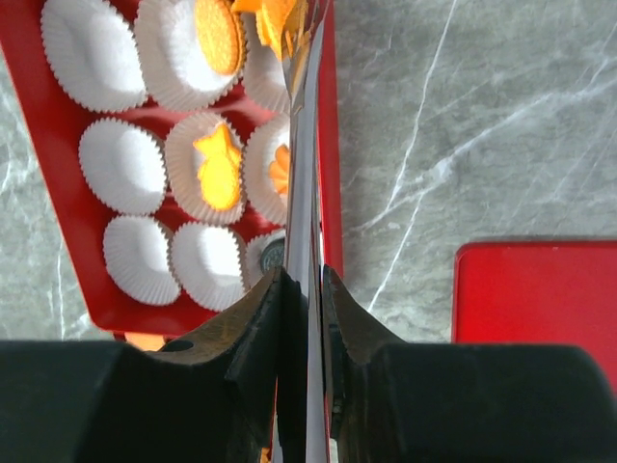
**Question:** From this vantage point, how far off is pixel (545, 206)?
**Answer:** 27 centimeters

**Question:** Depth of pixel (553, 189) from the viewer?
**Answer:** 26 centimeters

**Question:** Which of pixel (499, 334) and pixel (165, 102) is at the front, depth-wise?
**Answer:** pixel (165, 102)

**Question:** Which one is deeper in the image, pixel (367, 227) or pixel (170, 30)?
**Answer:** pixel (367, 227)

